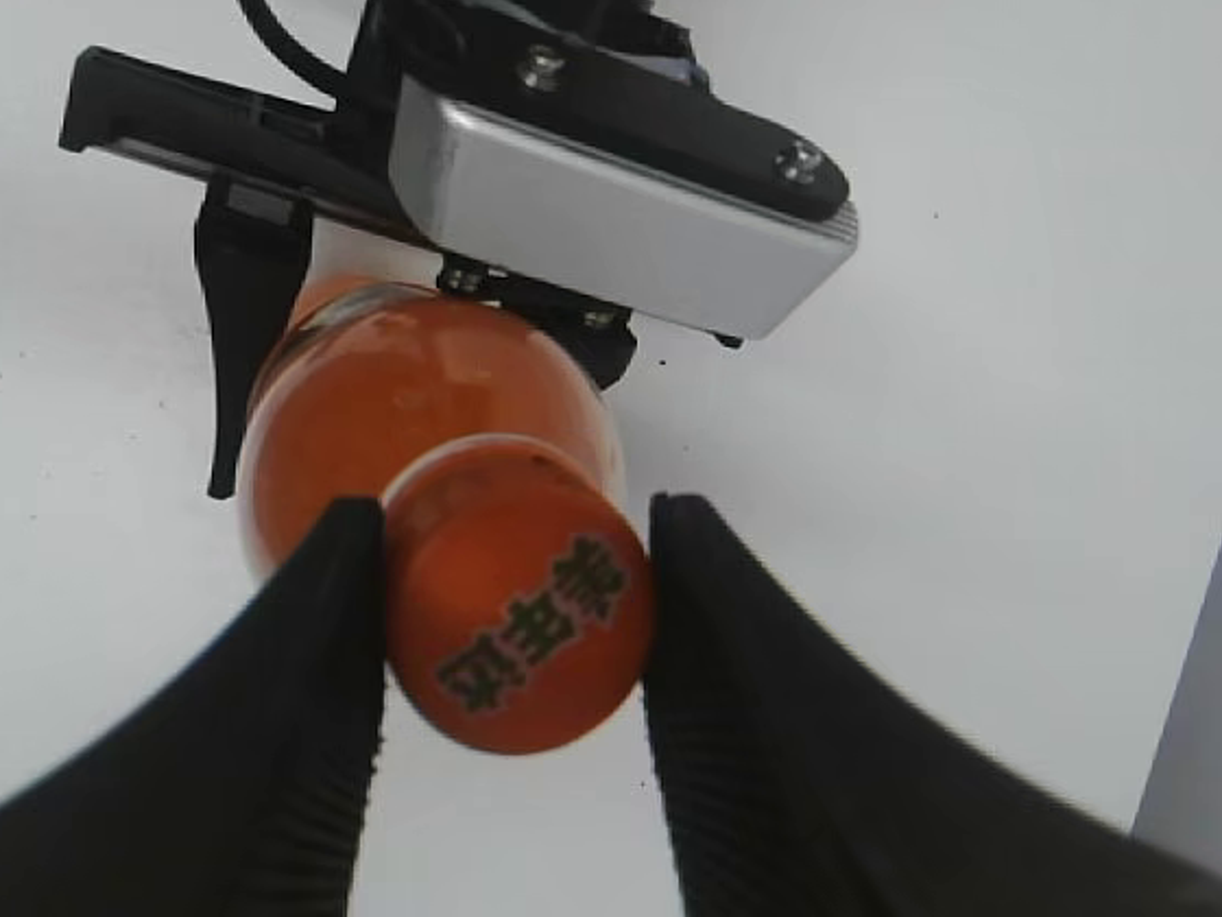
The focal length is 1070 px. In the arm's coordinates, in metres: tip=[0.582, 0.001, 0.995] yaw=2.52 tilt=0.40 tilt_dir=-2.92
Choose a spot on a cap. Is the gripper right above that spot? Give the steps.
Cap: pixel (520, 603)
Going straight down, the gripper lands at: (520, 580)
Gap right in the image ≈ -0.004 m
Gap up in the image ≈ 0.002 m
Image right, in the arm's axes = (cos(yaw), sin(yaw)) = (cos(2.52), sin(2.52)) = (-0.813, 0.582)
Image up, in the arm's axes = (-sin(yaw), cos(yaw)) = (-0.582, -0.813)
Move = gap right * image right + gap up * image up = -0.004 * (-0.813, 0.582) + 0.002 * (-0.582, -0.813) = (0.002, -0.004) m
Target = tip + move = (0.582, 0.001) + (0.002, -0.004) = (0.584, -0.003) m
Distance to move = sqrt(0.002^2 + (-0.004)^2) = 0.004 m
Lined up (within 0.02 m)? 0.004 < 0.02, so yes
